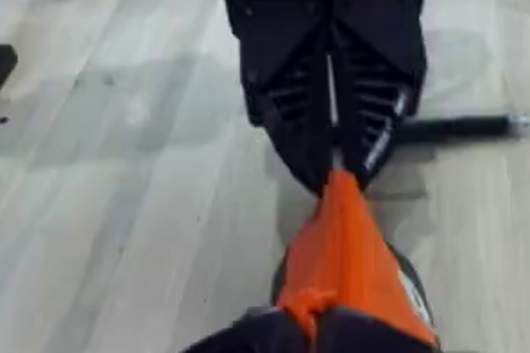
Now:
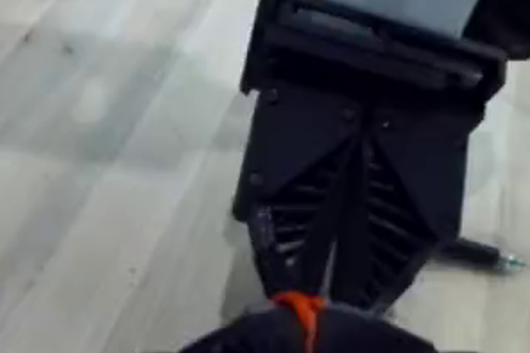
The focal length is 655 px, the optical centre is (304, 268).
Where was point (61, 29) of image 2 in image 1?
[101, 68]
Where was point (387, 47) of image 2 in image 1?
out of view
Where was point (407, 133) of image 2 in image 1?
[364, 8]
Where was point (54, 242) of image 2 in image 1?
[133, 216]
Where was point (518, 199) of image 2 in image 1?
[519, 75]
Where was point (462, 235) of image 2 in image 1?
[474, 117]
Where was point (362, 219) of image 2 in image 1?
[349, 86]
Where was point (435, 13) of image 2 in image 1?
out of view
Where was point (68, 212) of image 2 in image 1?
[138, 192]
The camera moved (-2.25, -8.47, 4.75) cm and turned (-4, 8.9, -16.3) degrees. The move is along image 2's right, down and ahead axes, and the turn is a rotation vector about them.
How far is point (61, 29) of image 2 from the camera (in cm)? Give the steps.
Match in image 1: (101, 68)
Lens distortion: small
Without the rotation = (101, 68) rotated by (4, -8.9, 16.3) degrees = (55, -65)
Disparity in y = -65 - 29 = -94 px
Pixels from centre = -65 - 268 = -333 px
Depth = (focal length * move down - pixels from centre * move ahead) / disparity = (655 * (-8.47) - (-333) * 4.75) / (-94) = (-5547.85 - (-1581.75)) / (-94) = -3966.1 / (-94) = 42.2 cm
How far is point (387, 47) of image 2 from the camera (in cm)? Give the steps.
Match in image 1: out of view, so can't triangulate
Depth ≈ 24.3 cm
